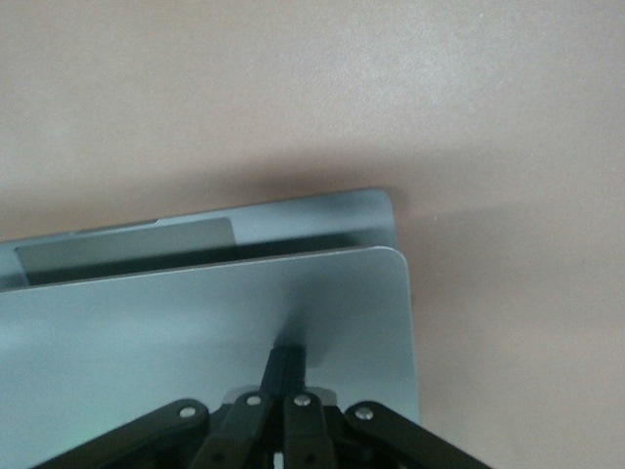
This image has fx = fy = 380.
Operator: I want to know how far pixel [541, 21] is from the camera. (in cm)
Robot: 16.8
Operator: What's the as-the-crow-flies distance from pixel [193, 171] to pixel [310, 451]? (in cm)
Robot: 15.7
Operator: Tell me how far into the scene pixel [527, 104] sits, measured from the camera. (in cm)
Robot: 17.7
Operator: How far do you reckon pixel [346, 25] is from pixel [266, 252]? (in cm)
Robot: 11.8
